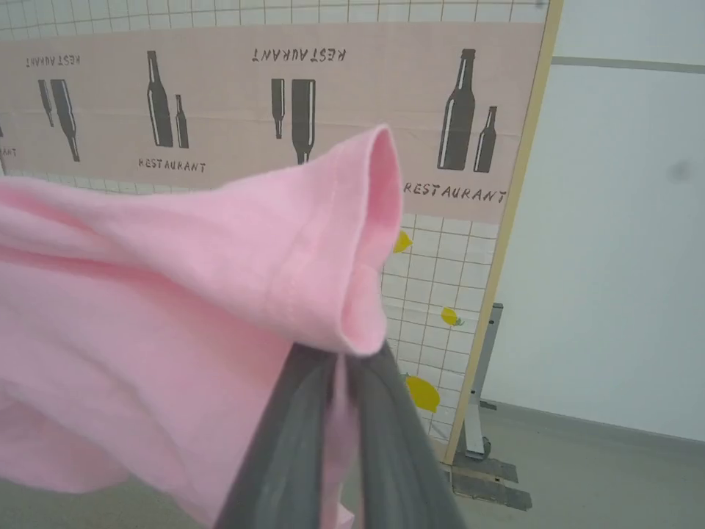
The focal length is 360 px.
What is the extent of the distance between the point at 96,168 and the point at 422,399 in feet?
2.832

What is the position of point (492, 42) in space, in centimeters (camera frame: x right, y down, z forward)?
(19.3, -30.8, 50.7)

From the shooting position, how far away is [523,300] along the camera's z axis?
2.674 ft

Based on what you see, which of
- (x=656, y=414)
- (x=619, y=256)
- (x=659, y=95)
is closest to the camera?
(x=659, y=95)

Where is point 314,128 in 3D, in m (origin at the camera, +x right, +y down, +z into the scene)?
(-0.065, -0.231, 0.610)

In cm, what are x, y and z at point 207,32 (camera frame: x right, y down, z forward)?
(-24.7, -39.5, 59.0)

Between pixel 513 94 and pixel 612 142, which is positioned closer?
pixel 513 94

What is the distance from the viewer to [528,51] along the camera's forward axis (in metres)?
0.502

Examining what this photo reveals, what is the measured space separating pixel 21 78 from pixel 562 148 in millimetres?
1118

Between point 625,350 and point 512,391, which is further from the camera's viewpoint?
point 512,391

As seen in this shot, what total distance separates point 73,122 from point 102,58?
16.5 cm

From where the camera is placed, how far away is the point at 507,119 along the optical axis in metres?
0.538

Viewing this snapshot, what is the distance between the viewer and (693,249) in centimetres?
69.7

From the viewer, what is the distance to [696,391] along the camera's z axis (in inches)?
31.35

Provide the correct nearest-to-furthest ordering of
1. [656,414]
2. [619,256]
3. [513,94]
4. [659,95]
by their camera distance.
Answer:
[513,94], [659,95], [619,256], [656,414]

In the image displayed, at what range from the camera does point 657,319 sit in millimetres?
762

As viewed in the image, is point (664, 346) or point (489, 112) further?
point (664, 346)

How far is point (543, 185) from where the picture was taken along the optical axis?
71.8cm

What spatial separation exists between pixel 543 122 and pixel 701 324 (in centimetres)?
52.0

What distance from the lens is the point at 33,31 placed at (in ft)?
2.172

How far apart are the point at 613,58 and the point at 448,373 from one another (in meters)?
0.613

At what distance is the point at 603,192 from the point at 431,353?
1.442 ft

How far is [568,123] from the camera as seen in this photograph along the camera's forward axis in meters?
0.663
